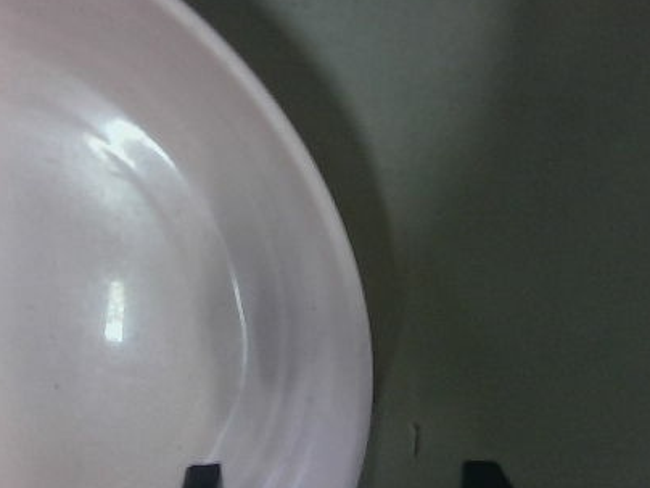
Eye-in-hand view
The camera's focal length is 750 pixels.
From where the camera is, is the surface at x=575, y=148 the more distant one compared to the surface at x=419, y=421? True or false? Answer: False.
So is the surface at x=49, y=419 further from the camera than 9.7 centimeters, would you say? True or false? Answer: True.
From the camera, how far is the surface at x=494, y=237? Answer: About 17.2 centimeters.
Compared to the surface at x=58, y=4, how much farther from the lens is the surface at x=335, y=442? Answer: By about 2.3 centimeters.
